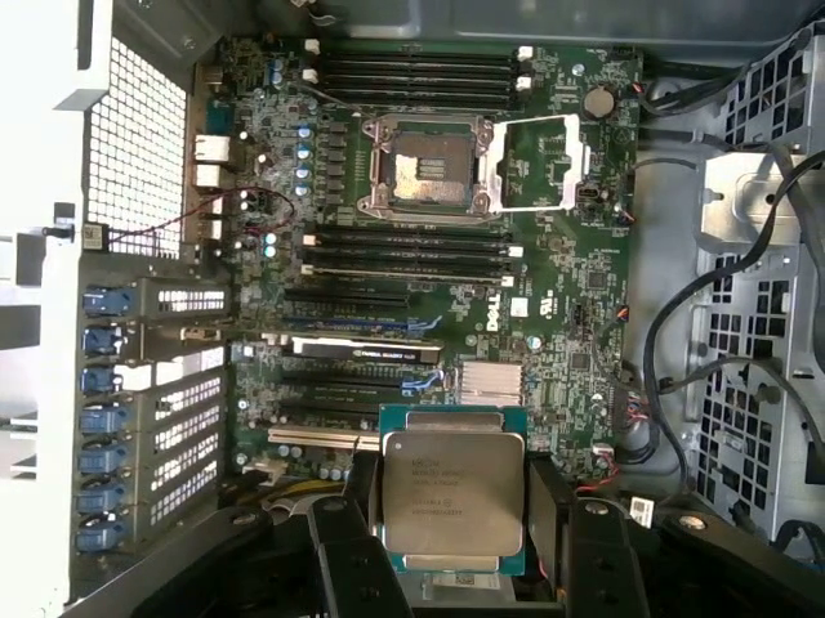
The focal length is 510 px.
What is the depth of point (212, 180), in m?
0.346
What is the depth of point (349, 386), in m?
0.375
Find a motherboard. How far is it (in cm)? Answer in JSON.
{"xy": [436, 256], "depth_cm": 36.6}
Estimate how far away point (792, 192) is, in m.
0.253
